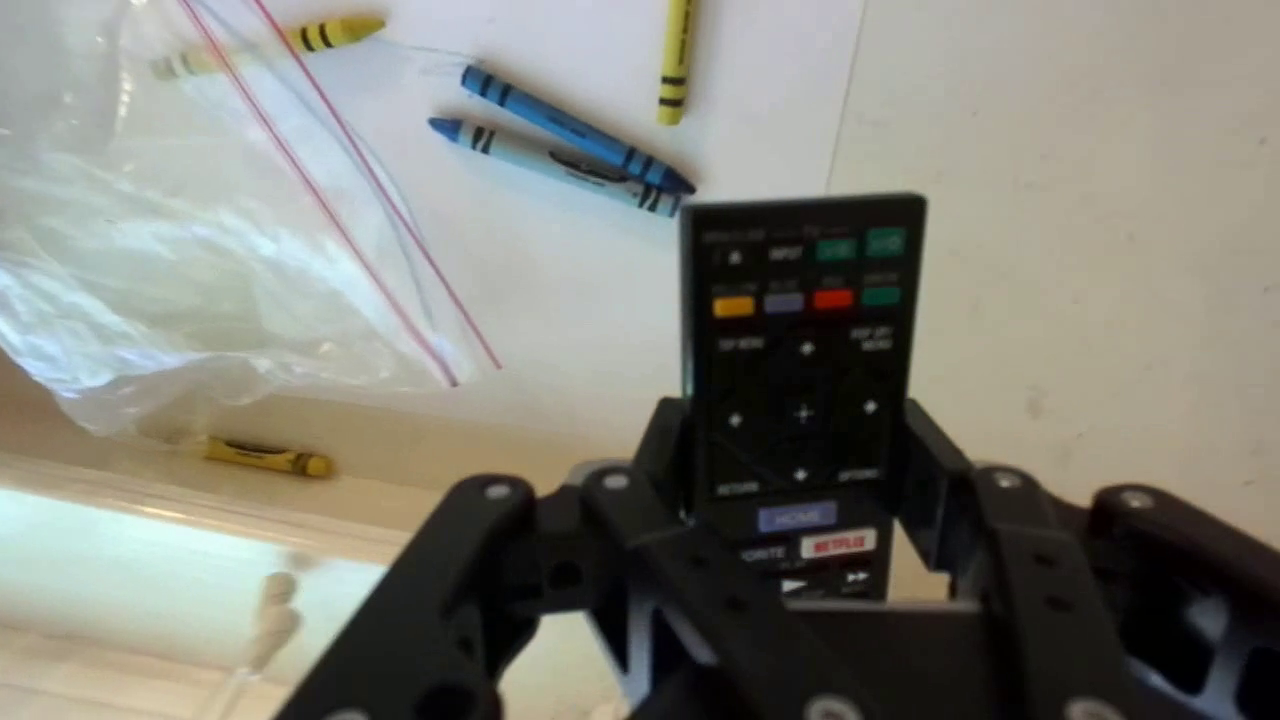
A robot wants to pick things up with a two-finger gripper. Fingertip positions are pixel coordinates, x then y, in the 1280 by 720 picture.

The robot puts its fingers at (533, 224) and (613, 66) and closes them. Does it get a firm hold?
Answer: Yes

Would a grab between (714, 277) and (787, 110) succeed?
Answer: No

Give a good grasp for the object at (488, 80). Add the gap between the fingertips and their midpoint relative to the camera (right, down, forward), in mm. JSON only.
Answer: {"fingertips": [[548, 205], [594, 86]], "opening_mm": 44, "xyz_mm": [-26, -73, 250]}

